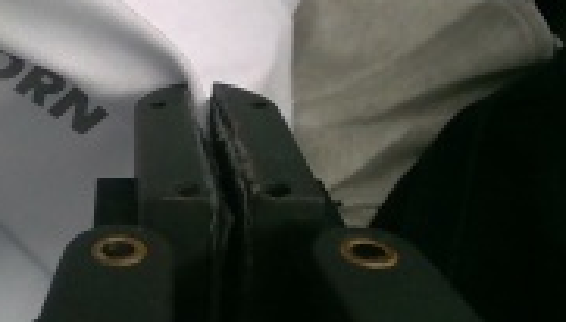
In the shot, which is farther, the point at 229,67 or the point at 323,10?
the point at 323,10

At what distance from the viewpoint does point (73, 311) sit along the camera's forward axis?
2.42 inches

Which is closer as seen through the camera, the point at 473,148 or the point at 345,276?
the point at 345,276

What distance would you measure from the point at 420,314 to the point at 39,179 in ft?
0.332

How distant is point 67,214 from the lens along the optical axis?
14.8 centimetres

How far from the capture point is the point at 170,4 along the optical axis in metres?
0.200

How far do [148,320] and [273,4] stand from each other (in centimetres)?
17.9

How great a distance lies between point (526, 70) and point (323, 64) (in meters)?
0.099

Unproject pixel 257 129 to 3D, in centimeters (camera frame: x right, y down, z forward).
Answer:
(-0.4, -0.5, 10.1)

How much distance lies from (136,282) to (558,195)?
25.6 centimetres

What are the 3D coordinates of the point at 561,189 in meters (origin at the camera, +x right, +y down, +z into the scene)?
(0.106, 0.010, 0.295)

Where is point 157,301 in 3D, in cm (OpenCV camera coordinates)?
(-1.2, 1.3, 6.4)

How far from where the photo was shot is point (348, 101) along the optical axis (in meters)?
0.373

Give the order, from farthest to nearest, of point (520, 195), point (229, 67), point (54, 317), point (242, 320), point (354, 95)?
point (354, 95), point (520, 195), point (229, 67), point (242, 320), point (54, 317)

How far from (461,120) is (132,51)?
0.240 m

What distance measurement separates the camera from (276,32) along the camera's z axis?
0.736ft

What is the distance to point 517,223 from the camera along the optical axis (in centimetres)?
29.8

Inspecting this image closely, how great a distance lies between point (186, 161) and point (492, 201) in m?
0.239

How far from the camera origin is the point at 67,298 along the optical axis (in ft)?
0.206

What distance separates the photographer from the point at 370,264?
0.245 feet

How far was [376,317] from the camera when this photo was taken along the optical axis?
0.066 meters

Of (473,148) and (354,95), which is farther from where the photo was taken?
(354,95)

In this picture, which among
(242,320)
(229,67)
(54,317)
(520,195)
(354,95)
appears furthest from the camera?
(354,95)
